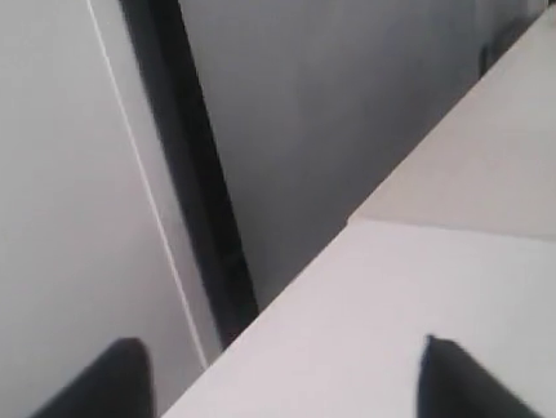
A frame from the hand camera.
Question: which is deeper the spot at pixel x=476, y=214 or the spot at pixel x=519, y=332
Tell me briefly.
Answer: The spot at pixel x=476, y=214, I'd say.

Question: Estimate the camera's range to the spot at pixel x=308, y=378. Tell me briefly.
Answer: Around 58.4 cm.

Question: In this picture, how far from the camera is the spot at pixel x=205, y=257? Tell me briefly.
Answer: The camera is 113.6 cm from the spot at pixel x=205, y=257.

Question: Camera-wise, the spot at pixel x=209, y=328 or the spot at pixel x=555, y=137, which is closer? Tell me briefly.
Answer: The spot at pixel x=555, y=137 is in front.

